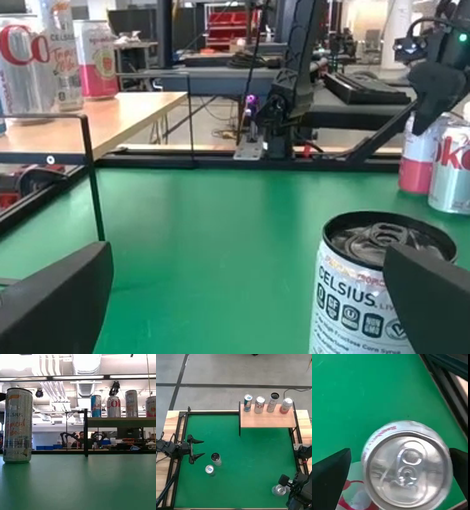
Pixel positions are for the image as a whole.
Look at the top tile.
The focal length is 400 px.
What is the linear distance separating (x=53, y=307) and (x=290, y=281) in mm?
363

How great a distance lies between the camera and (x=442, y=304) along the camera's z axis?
8.6 cm

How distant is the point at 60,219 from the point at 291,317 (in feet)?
1.182

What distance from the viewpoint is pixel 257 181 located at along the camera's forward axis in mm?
685

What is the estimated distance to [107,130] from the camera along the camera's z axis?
1.379 ft

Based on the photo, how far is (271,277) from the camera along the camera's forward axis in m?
0.421

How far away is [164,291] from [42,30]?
0.332 meters

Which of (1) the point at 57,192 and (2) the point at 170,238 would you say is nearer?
(2) the point at 170,238

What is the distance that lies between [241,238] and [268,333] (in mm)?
167

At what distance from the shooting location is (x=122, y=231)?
51.8 cm

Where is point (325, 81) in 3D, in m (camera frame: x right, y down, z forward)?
(0.259, -0.277, 1.190)

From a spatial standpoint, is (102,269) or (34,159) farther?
(34,159)

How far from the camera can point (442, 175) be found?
22.03 inches

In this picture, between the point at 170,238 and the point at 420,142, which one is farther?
the point at 420,142

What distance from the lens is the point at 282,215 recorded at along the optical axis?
56.1 centimetres

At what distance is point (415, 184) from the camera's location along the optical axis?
0.604 metres

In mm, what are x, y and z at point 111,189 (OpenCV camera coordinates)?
(-208, 21, 665)
